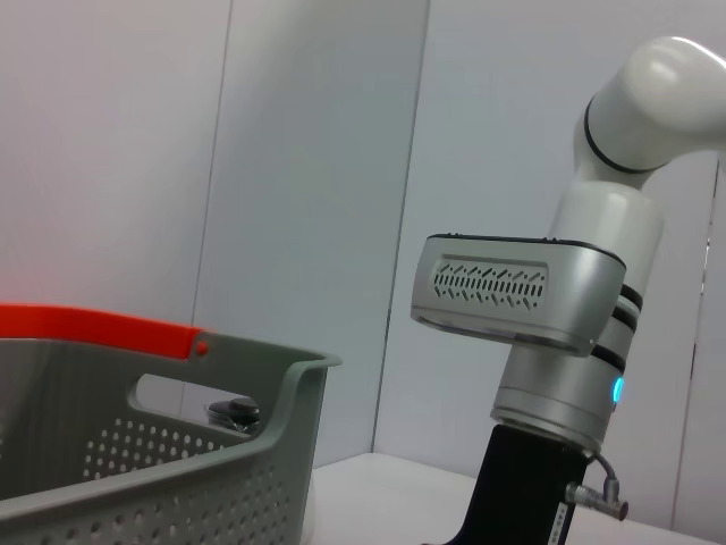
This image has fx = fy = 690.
Point (320, 271) or point (57, 263): which one is farther away from the camera? point (320, 271)
Give me the depth of point (626, 22). Give it in cm. Just the number. 87.4
Measured from the camera, is point (38, 190) farther than point (345, 483)? Reply YES or NO. NO
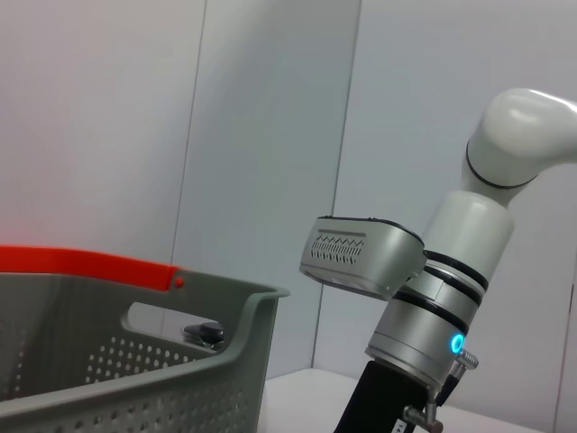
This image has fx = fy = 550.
Point (404, 83) or point (251, 258): which one is farther away from the camera? point (404, 83)
Give me the depth of point (256, 17). Give it in cm. Just the number. 74.3
Measured from the camera, is point (114, 131) farther than point (257, 199)? Reply YES or NO. NO
